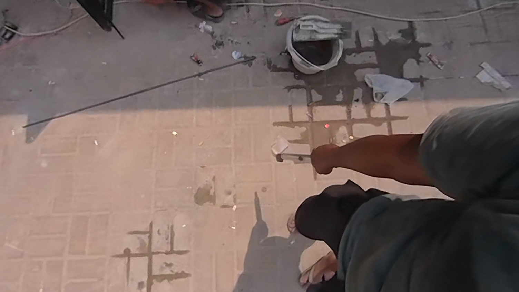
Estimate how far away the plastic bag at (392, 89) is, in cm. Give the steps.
Edges: (364, 76), (413, 88)
True span ≈ 27.4 cm
Apparent span = √((413 - 364)² + (88 - 76)²) = 50 px
Focal length ≈ 270 px
Distance = focal length · true span / apparent span = 270 · 27.4 / 50 = 148.0 cm
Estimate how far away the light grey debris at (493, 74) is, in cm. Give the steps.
Edges: (480, 65), (510, 88)
True span ≈ 20.3 cm
Apparent span = √((510 - 480)² + (88 - 65)²) = 38 px
Distance = focal length · true span / apparent span = 270 · 20.3 / 38 = 144.2 cm
